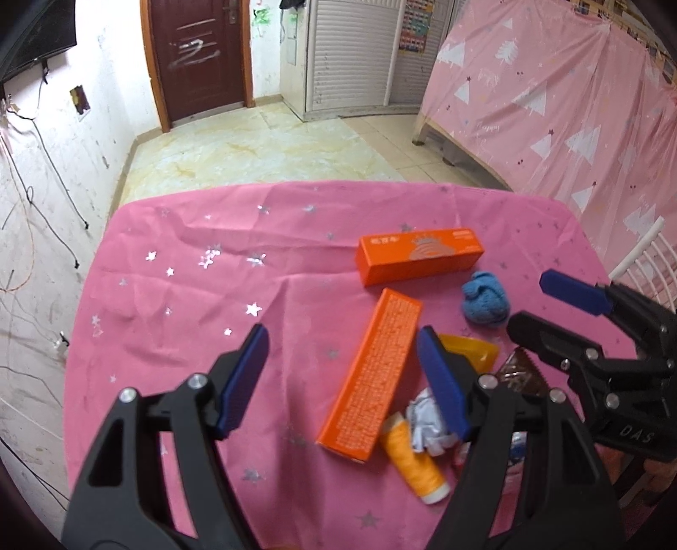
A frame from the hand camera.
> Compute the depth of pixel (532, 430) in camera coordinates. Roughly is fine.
0.06 metres.
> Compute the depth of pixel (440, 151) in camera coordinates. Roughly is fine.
1.74 metres.
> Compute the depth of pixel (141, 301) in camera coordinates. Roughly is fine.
0.14 metres.
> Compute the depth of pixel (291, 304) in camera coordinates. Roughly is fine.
0.16 metres.
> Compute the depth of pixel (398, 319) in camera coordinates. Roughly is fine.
0.14 metres.
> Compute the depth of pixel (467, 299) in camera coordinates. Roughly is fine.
0.16 metres.
